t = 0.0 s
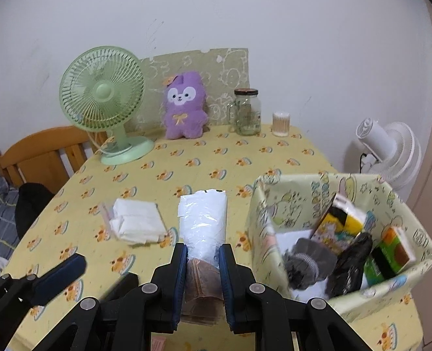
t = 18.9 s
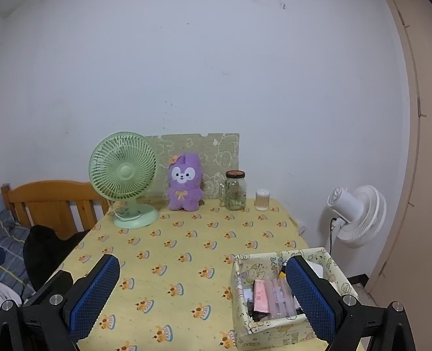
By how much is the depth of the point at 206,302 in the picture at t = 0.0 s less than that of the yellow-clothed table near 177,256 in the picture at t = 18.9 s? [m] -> 0.396 m
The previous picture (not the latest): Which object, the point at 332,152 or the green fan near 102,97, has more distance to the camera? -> the point at 332,152
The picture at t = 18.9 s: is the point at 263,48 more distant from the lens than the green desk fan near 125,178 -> yep
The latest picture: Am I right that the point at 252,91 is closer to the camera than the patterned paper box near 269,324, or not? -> nope
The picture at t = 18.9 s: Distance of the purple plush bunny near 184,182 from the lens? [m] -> 0.740 m
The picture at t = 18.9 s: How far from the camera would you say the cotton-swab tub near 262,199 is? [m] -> 0.744 m
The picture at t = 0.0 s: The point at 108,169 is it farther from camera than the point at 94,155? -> nope
